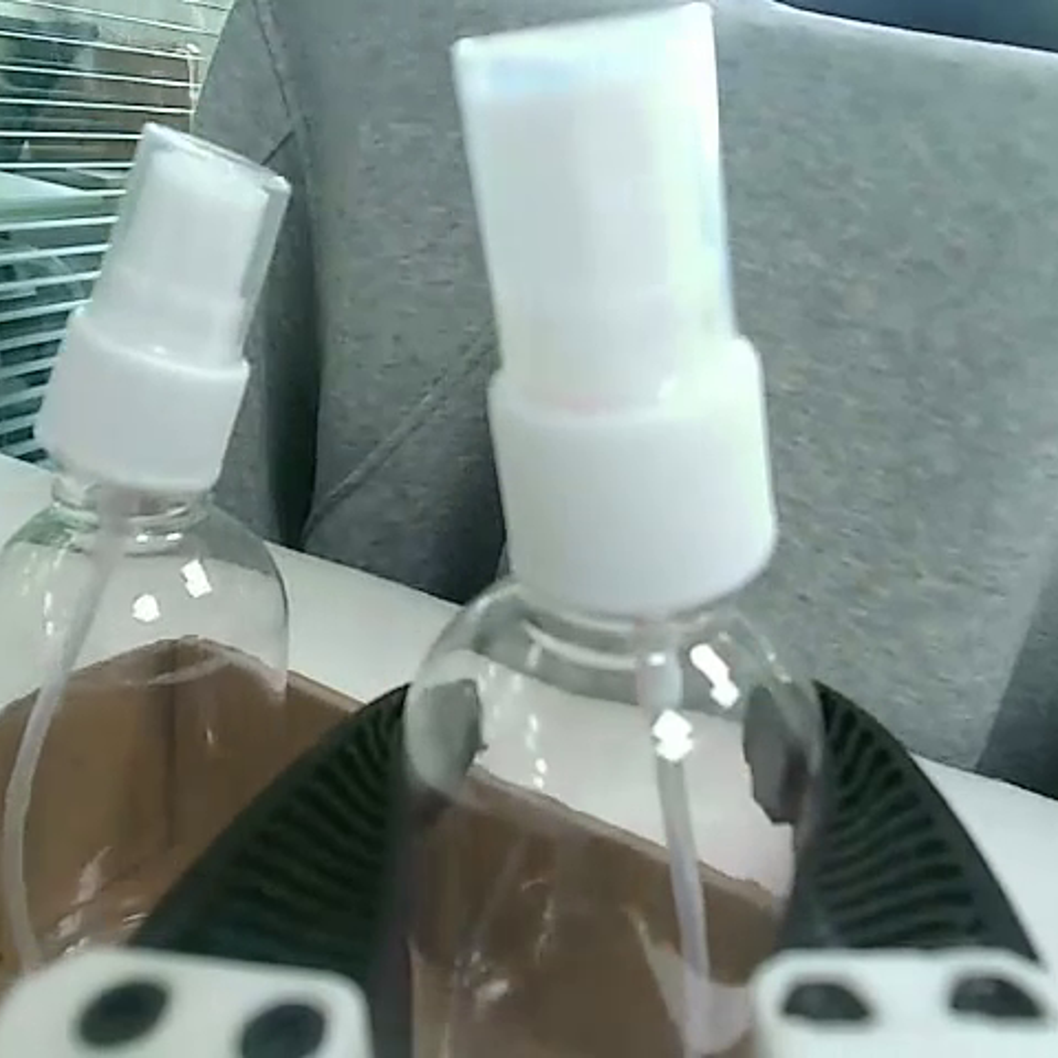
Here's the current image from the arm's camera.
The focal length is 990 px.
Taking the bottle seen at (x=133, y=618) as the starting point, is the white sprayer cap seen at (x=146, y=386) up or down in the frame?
up
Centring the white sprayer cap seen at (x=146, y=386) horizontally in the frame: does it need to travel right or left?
right
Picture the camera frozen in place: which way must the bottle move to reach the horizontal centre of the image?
right
